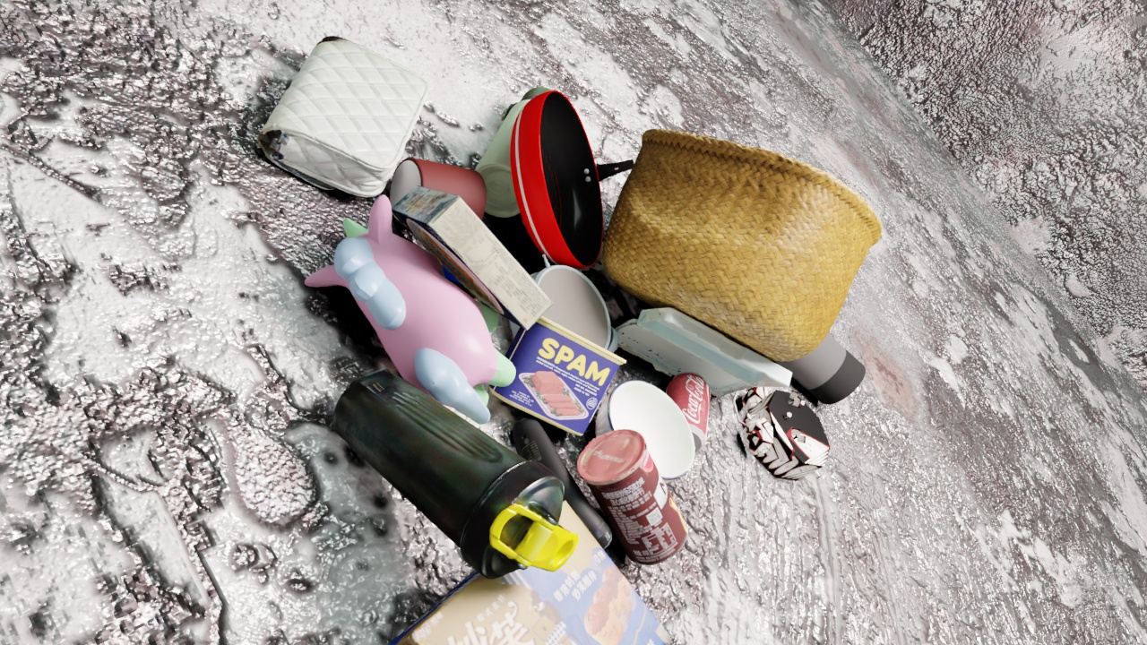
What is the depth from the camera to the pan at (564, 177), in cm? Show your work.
Opposite edges: (558, 90), (558, 263)
Physical size across the view ≈ 21.9 cm
Size in the image = 263 − 90 = 173 px
Focal length ≈ 820 px
Depth = focal length × physical size / size in the image = 820 × 21.9 / 173 = 103.8 cm
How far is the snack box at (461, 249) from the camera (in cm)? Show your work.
Opposite edges: (410, 190), (535, 323)
Physical size across the view ≈ 18.1 cm
Size in the image = √((535 − 410)² + (323 − 190)²) = 183 px
Depth = focal length × physical size / size in the image = 820 × 18.1 / 183 = 81.1 cm
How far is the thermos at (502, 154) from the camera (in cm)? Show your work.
Opposite edges: (530, 89), (500, 217)
Physical size across the view ≈ 17.1 cm
Size in the image = √((530 − 500)² + (217 − 89)²) = 131 px
Depth = focal length × physical size / size in the image = 820 × 17.1 / 131 = 107.0 cm
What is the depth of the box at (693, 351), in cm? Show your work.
Opposite edges: (641, 312), (787, 389)
Physical size across the view ≈ 20.0 cm
Size in the image = √((787 − 641)² + (389 − 312)²) = 165 px
Depth = focal length × physical size / size in the image = 820 × 20.0 / 165 = 99.4 cm
